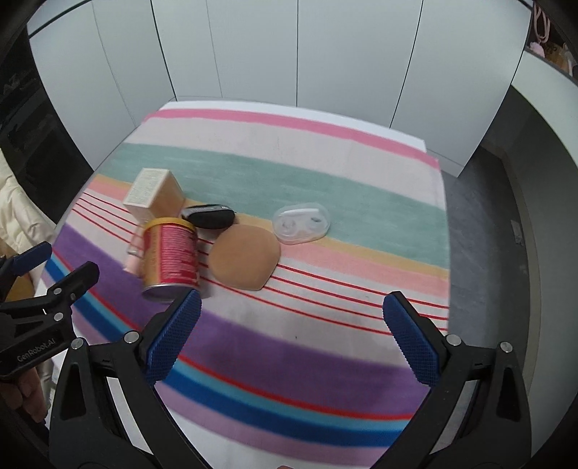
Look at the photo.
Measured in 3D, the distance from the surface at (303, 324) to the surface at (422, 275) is 13cm.
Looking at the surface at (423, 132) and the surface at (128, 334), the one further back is the surface at (423, 132).
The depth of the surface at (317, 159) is 28cm.
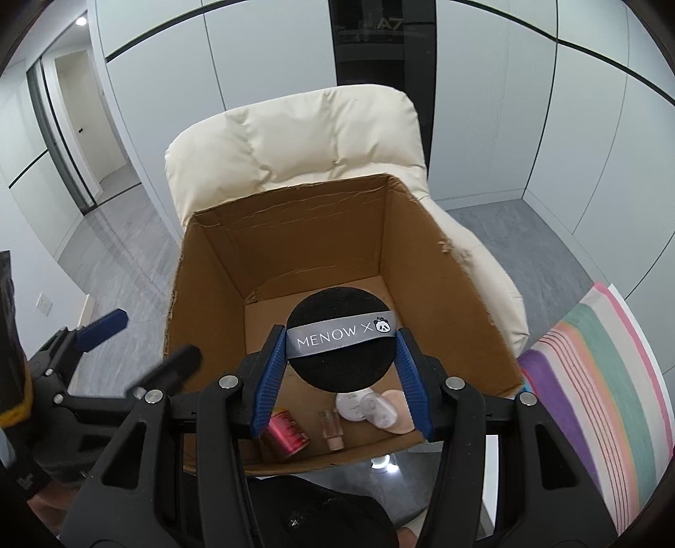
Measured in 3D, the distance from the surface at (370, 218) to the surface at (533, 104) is 125cm.
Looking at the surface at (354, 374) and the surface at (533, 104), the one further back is the surface at (533, 104).
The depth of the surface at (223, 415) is 6cm.
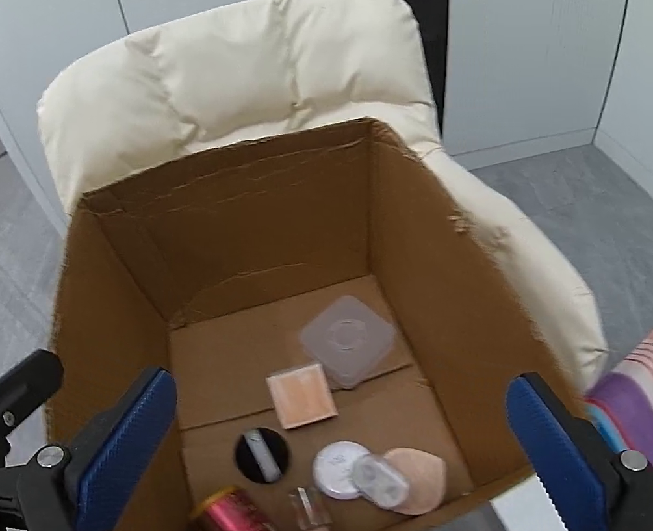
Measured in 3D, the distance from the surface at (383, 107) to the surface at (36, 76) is 78cm.
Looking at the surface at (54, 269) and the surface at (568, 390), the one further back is the surface at (54, 269).
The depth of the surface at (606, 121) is 120cm.
